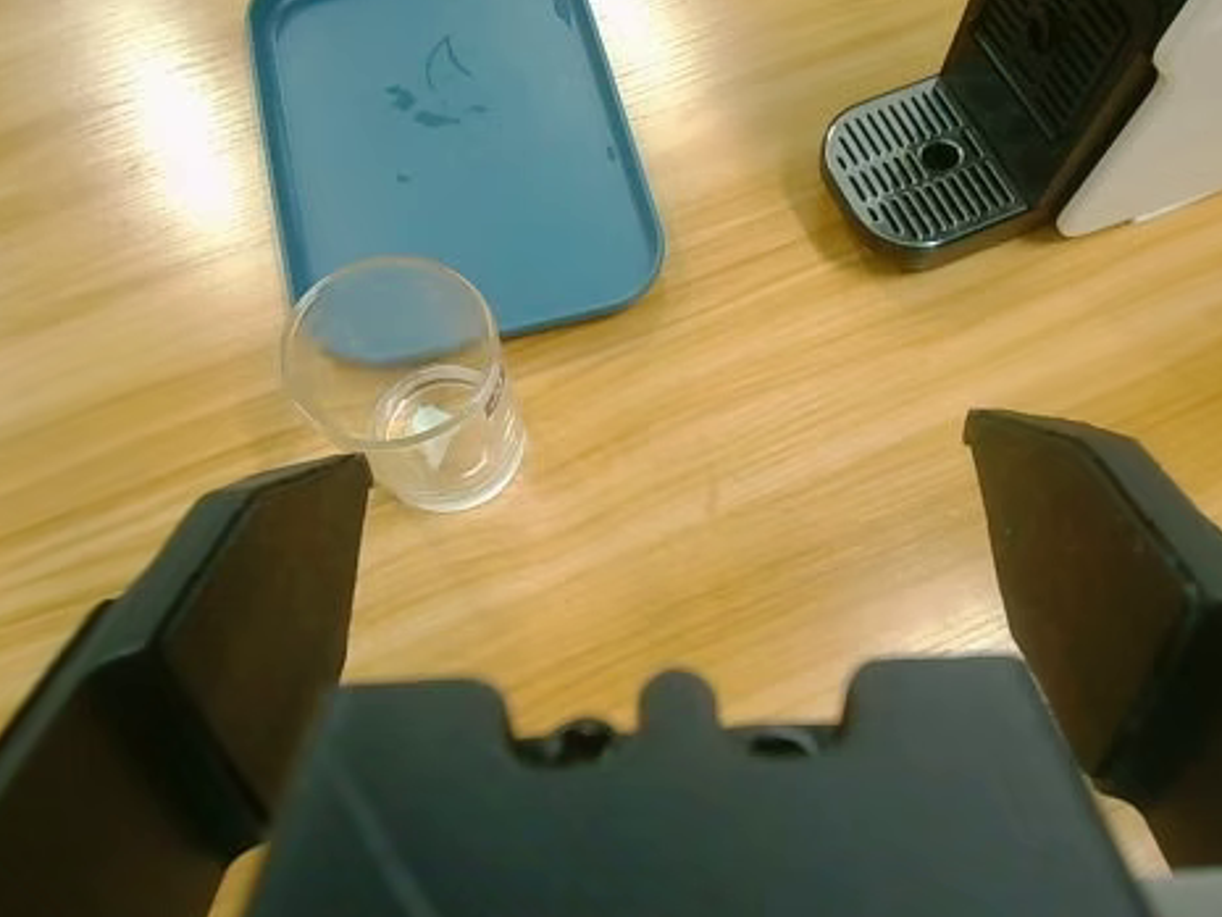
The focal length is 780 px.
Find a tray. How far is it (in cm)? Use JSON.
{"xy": [442, 114], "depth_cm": 38.9}
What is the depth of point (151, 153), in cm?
37.9
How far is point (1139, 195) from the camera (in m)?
0.355
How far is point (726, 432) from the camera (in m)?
0.345
